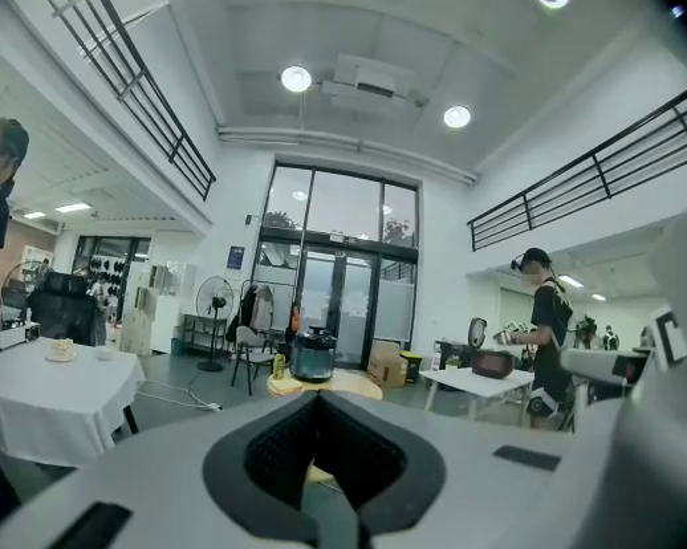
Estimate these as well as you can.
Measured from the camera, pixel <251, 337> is 2.5 m away.
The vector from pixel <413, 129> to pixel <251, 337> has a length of 5.8 m.
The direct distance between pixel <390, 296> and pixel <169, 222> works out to 5.1 m.
